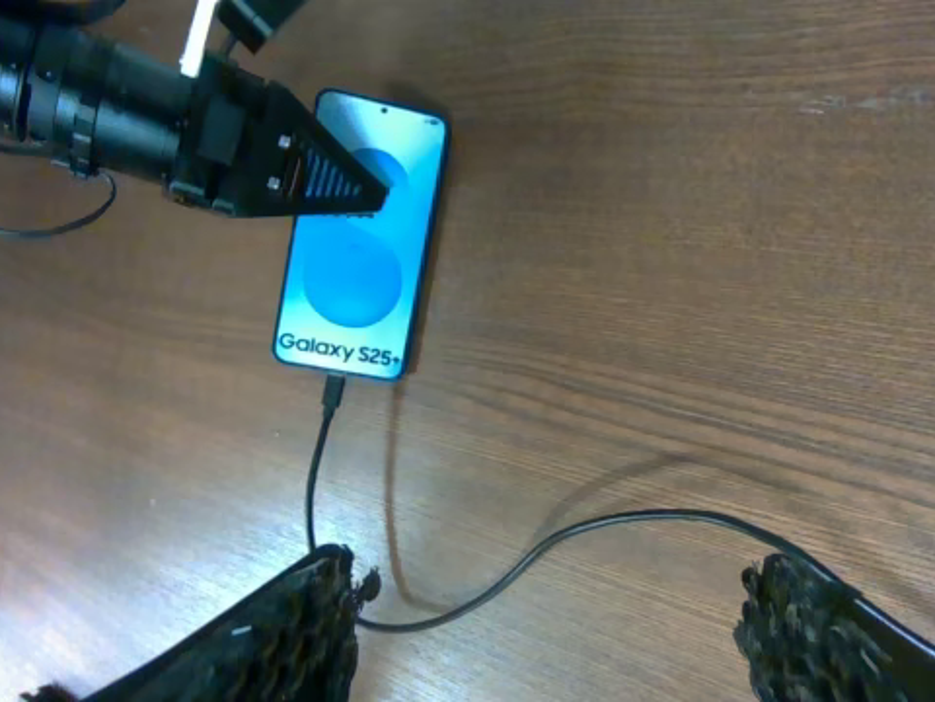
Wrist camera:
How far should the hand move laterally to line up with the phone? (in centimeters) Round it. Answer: 12 centimetres left
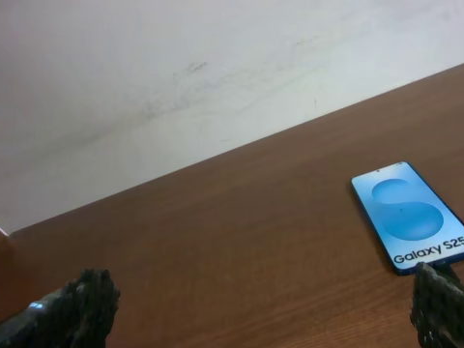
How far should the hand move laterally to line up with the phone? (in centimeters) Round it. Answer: 15 centimetres right
